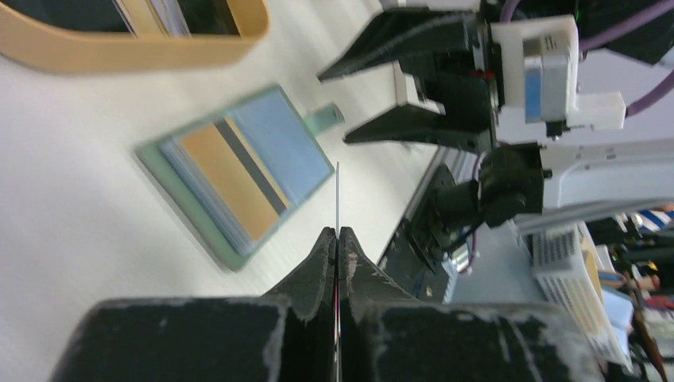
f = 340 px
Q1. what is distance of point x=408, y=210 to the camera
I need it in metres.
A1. 0.449 m

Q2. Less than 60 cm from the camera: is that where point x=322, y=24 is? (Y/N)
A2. Y

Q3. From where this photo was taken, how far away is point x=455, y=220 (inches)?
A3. 18.2 in

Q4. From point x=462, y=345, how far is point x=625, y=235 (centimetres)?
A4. 151.7 cm

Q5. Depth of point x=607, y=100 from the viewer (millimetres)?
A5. 198 mm

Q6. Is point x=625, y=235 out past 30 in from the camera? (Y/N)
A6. Y

